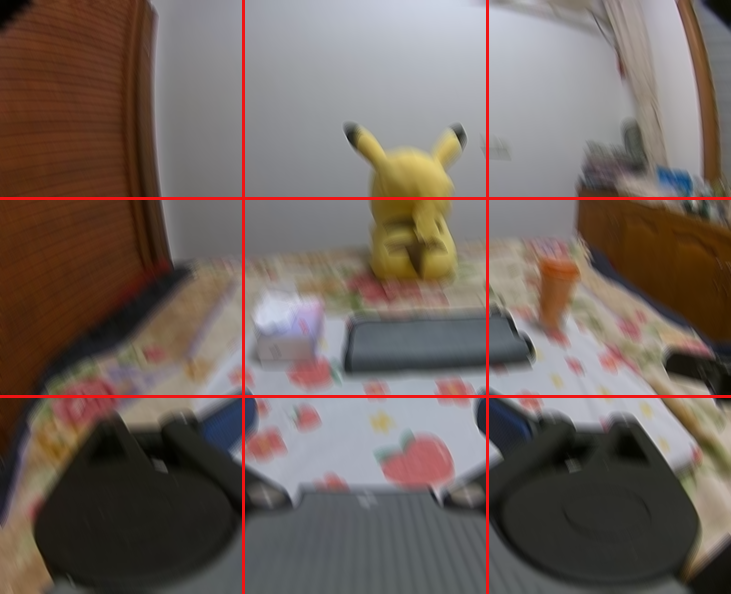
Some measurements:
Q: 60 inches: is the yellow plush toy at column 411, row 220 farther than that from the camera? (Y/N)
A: N
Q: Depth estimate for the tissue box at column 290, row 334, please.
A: 20.0 inches
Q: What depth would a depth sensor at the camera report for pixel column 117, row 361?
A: 19.2 inches
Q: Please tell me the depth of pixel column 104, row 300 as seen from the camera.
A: 25.9 inches
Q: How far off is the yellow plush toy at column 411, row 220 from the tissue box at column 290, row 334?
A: 19.5 inches
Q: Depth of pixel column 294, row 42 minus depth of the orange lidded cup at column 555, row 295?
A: 32.3 inches
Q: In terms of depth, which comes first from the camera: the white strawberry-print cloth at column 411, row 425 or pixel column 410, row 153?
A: the white strawberry-print cloth at column 411, row 425
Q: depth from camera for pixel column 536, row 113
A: 61.8 inches
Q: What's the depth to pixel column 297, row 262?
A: 43.8 inches
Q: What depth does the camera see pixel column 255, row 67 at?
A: 56.2 inches
